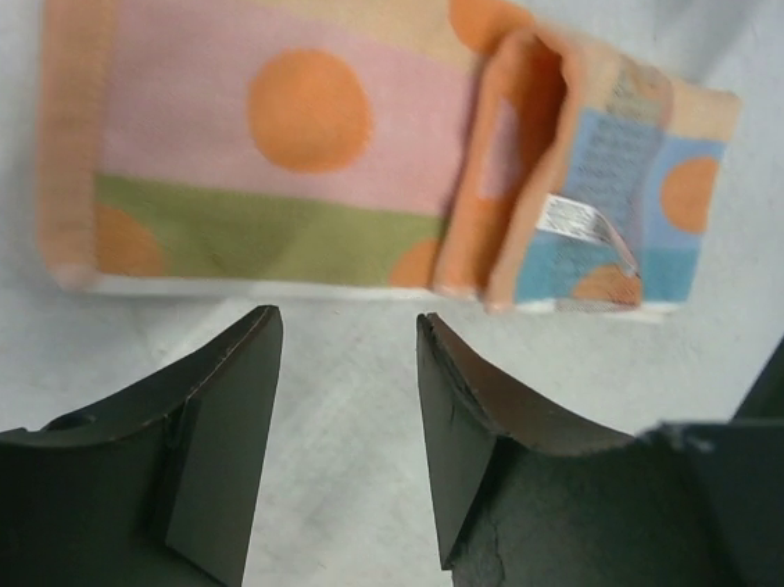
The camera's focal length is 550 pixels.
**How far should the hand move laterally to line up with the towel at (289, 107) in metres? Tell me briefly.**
Something like 0.022 metres left.

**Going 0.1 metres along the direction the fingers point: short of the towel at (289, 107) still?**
Nope

